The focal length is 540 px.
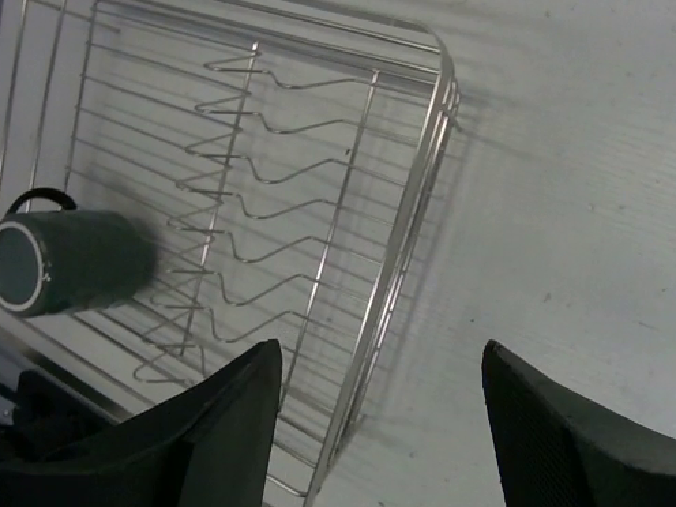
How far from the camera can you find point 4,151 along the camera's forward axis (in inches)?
24.50

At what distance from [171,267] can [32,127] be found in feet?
0.811

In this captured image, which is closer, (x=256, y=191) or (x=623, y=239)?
(x=623, y=239)

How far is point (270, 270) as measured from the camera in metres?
0.459

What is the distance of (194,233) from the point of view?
0.499m

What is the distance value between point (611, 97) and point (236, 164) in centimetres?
29.7

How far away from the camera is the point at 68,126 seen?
1.886 ft

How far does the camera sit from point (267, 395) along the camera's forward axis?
13.0 cm

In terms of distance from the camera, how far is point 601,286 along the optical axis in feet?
1.087

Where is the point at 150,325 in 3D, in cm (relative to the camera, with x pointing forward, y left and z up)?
(53.1, 18.0, -6.9)

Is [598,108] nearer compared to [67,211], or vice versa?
[598,108]

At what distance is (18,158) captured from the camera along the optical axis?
0.620 metres

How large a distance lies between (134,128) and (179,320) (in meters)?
0.186

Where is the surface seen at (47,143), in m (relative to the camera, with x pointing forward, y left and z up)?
(0.594, 0.308, 0.116)

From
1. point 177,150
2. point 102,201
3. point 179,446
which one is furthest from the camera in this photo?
point 102,201

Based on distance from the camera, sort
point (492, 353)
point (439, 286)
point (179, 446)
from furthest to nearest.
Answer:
point (439, 286), point (492, 353), point (179, 446)

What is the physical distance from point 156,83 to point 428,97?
0.269 metres

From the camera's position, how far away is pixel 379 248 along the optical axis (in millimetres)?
407

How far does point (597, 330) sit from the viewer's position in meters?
0.334

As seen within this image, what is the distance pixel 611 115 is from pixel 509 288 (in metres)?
0.129

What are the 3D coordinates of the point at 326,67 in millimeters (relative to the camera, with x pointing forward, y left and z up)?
(422, 9, 145)

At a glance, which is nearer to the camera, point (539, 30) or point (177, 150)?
point (539, 30)

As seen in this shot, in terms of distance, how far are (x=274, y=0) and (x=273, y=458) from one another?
15.13 inches
